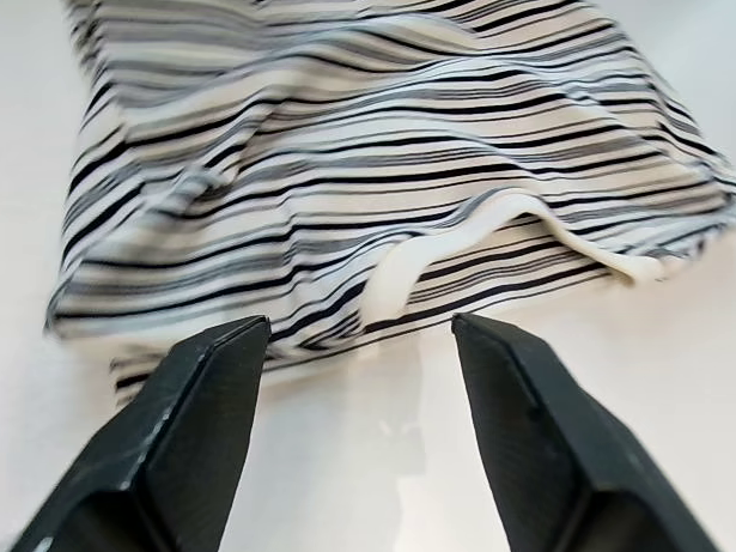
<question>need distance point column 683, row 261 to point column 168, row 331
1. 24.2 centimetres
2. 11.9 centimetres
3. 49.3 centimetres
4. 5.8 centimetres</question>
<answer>1. 24.2 centimetres</answer>
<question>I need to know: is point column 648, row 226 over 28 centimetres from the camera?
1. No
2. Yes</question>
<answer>1. No</answer>
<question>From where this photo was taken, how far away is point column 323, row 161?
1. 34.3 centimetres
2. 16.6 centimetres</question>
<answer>2. 16.6 centimetres</answer>
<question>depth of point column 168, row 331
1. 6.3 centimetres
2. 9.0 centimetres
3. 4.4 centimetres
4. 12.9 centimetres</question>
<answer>4. 12.9 centimetres</answer>
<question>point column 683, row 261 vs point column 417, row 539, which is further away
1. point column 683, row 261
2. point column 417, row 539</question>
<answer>1. point column 683, row 261</answer>
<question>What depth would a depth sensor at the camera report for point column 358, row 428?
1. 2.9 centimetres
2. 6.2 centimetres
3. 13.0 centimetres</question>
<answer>3. 13.0 centimetres</answer>
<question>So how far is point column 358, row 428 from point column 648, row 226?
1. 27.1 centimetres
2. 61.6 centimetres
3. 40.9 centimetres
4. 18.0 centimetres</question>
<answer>4. 18.0 centimetres</answer>
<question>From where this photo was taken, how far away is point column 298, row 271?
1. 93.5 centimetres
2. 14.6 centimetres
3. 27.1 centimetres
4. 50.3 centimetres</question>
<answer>2. 14.6 centimetres</answer>
